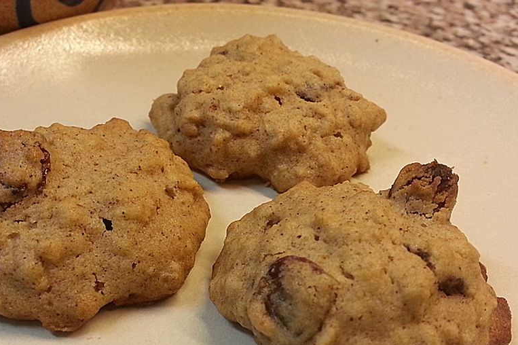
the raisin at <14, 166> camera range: 18.8 centimeters
